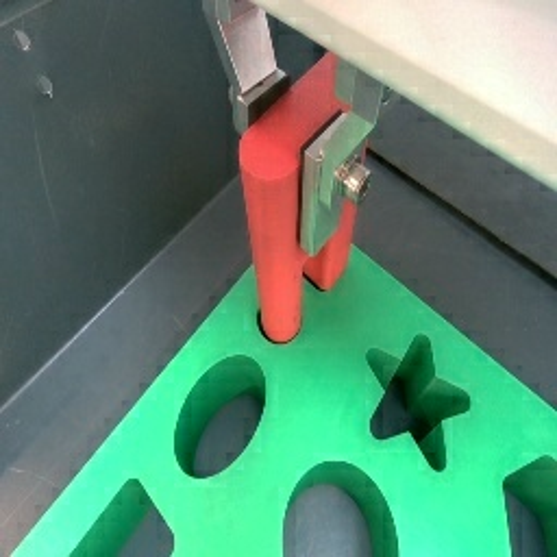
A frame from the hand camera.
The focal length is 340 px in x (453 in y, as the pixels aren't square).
Point to a star. (418, 403)
